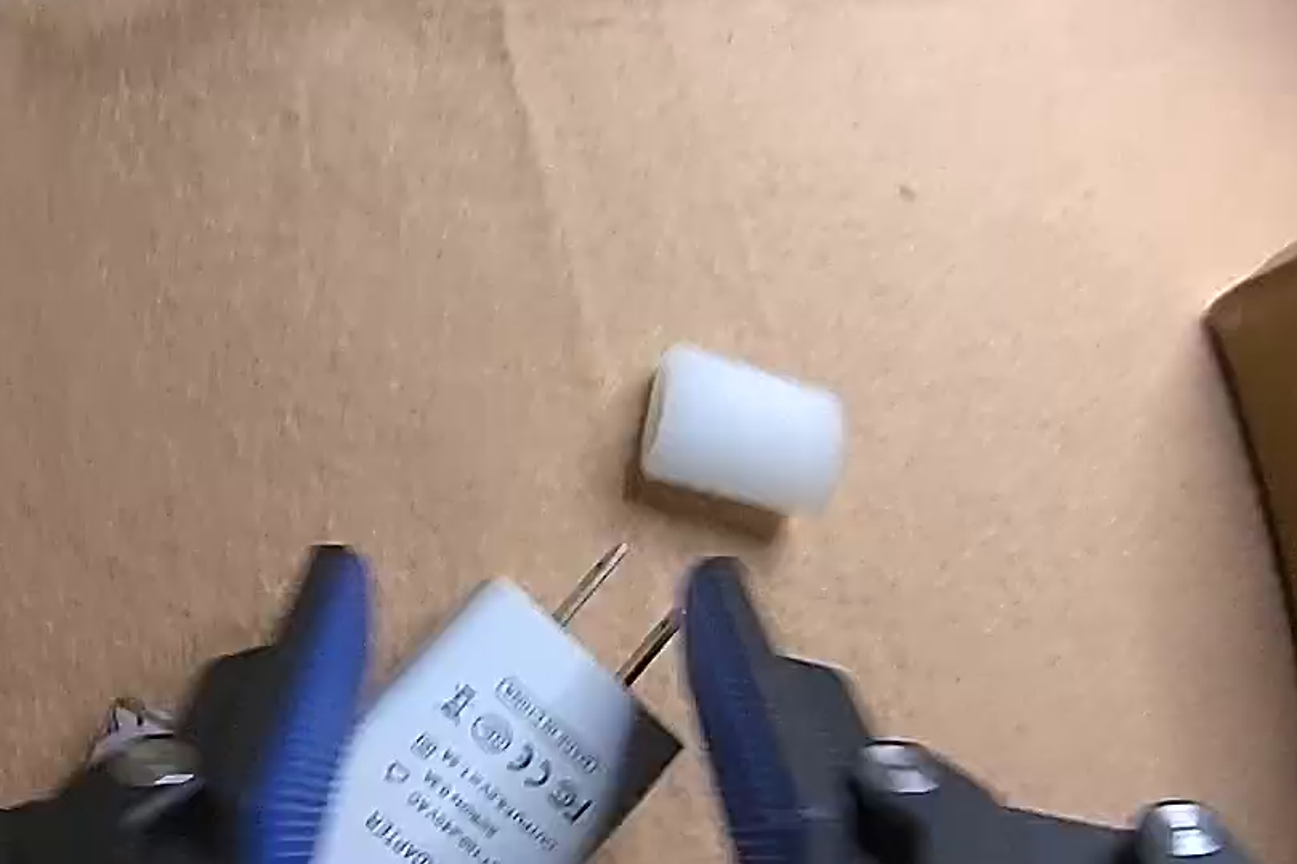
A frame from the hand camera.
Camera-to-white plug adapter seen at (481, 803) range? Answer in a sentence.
The depth of the white plug adapter seen at (481, 803) is 10.9cm.
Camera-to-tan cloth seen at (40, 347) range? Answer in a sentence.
The depth of the tan cloth seen at (40, 347) is 13.7cm.
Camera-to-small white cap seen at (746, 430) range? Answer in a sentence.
The depth of the small white cap seen at (746, 430) is 14.7cm.
